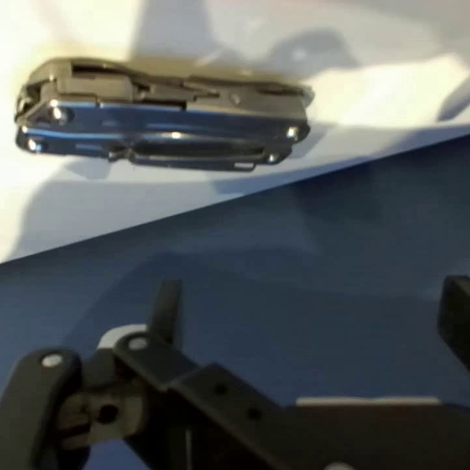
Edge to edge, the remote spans 1.5 in.
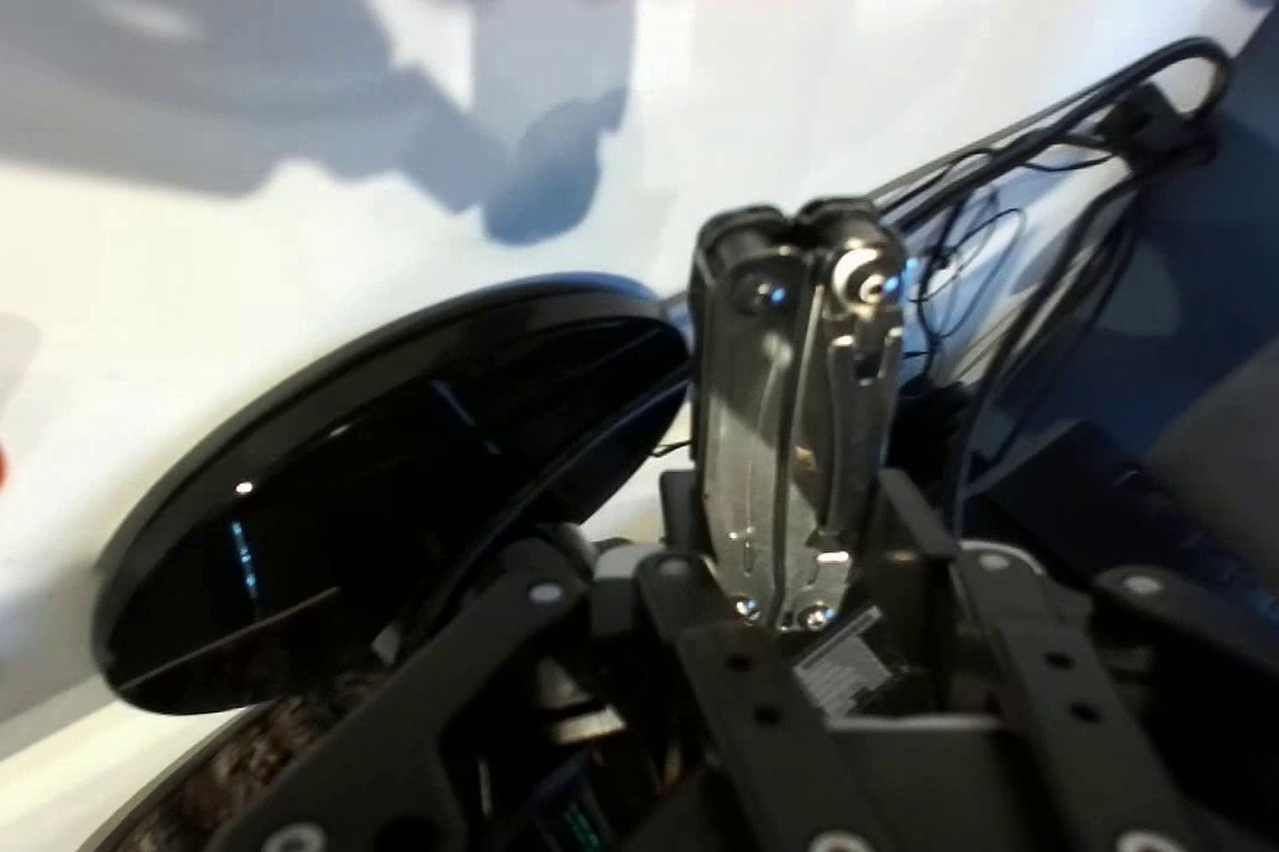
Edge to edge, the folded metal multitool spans 1.3 in.
